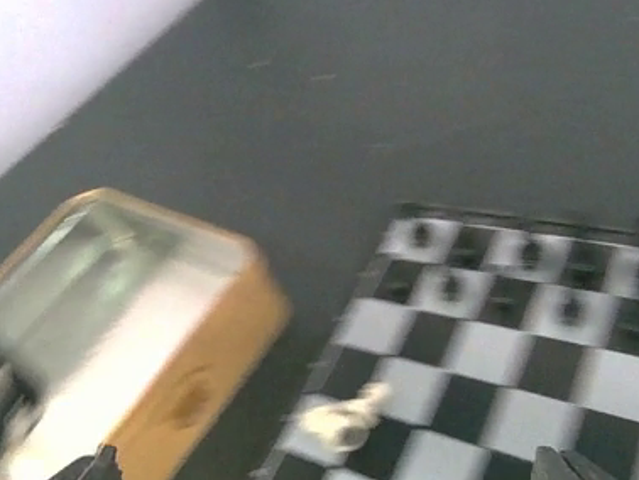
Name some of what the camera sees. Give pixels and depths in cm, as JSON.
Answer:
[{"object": "board", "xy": [587, 360], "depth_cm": 30.6}]

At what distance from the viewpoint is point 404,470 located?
299 millimetres

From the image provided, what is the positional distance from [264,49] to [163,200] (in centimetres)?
20.4

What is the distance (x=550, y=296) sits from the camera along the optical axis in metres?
0.336

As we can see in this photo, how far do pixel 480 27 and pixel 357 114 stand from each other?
0.427 ft

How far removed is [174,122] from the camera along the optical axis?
0.611 m

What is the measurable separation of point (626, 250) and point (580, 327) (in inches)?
2.05

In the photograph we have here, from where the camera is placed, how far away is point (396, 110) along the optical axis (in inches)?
20.12

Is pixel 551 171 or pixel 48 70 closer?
pixel 551 171

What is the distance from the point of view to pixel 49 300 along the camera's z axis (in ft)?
1.575

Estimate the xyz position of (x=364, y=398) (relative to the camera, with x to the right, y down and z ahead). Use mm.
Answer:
(22, 78, 326)

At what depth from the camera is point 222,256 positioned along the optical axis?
0.420 meters

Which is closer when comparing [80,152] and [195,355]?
[195,355]

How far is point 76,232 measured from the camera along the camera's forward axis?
48.2 cm

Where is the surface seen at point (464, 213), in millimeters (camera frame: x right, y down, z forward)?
(85, -15, 395)

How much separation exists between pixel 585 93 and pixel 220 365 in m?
0.303

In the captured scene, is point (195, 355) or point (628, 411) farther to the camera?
point (195, 355)

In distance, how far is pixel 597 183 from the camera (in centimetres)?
39.7
